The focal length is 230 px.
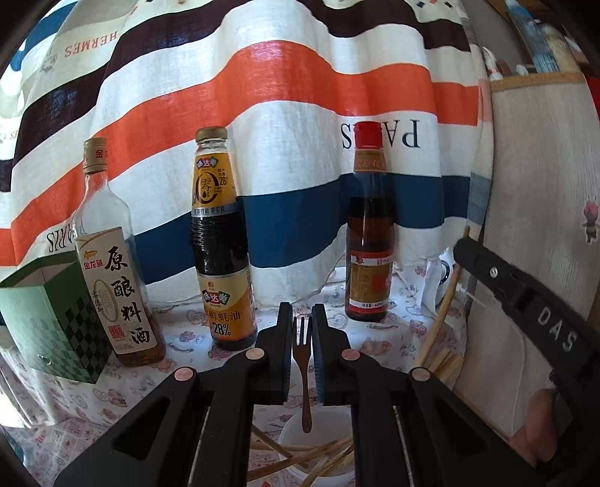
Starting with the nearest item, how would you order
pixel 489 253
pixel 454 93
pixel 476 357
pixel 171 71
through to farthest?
pixel 489 253 → pixel 171 71 → pixel 454 93 → pixel 476 357

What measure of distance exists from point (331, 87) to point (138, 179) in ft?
0.780

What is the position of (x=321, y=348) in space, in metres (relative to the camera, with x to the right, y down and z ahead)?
(0.009, 0.038, 0.083)

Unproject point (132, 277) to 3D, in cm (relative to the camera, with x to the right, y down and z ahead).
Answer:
(-16.7, 2.7, 18.7)

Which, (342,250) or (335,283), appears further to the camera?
(335,283)

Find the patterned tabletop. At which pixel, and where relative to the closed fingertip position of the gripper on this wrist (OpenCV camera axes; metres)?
(375,330), offset (0.099, 0.068, 0.140)

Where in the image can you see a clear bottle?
[113, 262]

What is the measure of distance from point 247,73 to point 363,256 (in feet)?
0.767

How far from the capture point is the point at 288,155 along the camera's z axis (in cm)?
17.6

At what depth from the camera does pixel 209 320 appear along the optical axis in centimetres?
24.1

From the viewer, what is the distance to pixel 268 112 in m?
0.158

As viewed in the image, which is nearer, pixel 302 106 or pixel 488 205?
pixel 302 106

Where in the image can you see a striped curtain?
(281,94)

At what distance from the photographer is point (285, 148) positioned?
0.173m

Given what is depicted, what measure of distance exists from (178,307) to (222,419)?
0.294 metres

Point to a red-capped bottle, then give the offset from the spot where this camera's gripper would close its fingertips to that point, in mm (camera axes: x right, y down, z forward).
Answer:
[369, 225], offset (85, -64, 135)

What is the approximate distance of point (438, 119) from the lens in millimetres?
233

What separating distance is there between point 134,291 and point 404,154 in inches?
12.93

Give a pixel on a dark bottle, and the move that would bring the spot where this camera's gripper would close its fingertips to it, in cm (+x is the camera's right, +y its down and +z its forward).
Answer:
(221, 244), offset (-7.4, -4.1, 8.4)

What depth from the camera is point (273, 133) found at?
0.543 feet

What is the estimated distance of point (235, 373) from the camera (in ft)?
0.224

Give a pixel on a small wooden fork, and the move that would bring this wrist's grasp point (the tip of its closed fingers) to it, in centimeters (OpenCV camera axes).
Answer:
(304, 360), offset (0.3, 2.4, -1.7)

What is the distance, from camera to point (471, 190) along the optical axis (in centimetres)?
24.1
